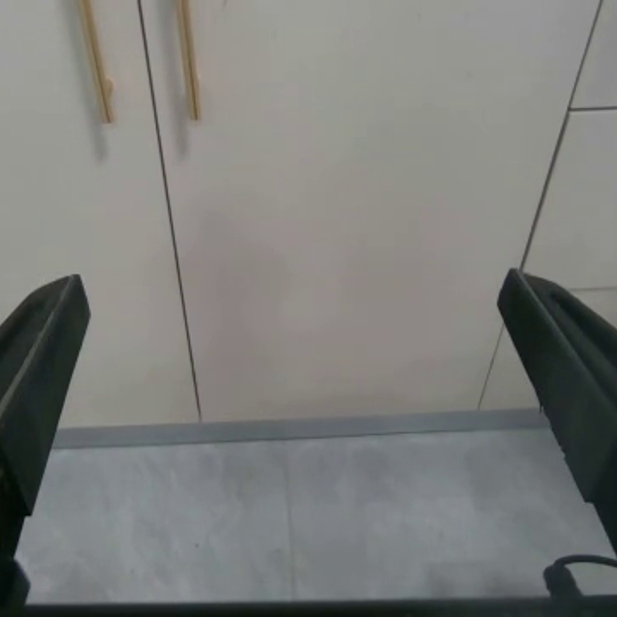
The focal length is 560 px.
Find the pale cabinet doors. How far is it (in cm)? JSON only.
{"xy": [360, 206], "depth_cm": 61.9}
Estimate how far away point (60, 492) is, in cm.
87.5
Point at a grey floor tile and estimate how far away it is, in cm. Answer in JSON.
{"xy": [309, 515], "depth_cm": 83.1}
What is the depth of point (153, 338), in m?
0.729
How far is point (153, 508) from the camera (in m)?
0.850
